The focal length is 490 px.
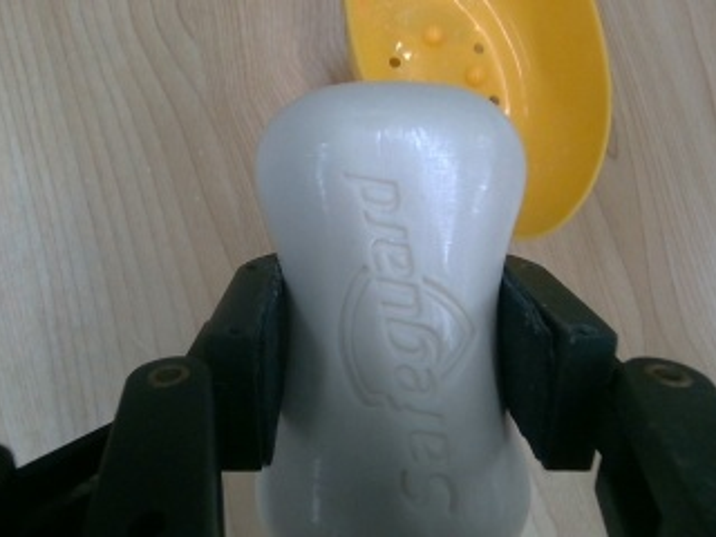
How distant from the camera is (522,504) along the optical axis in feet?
0.291

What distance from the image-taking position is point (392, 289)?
0.082 m

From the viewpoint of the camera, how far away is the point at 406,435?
8.2 cm

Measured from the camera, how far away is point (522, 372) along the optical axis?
82 millimetres

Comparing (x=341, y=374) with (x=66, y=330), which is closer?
(x=341, y=374)

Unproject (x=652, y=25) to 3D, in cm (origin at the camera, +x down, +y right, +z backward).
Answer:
(-10.5, 12.7, -21.1)

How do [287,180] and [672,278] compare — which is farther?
[672,278]

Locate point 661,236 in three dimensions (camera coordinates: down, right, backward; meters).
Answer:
(-0.013, 0.124, -0.201)

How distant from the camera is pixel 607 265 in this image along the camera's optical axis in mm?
198

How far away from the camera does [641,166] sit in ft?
0.668

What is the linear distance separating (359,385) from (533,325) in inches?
1.19

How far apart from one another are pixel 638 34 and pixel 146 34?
20.6cm

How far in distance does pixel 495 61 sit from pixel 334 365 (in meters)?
0.135

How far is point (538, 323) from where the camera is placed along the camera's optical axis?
0.078m

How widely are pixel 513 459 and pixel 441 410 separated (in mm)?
19

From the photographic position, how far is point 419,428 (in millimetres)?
82

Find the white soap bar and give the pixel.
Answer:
(390, 303)
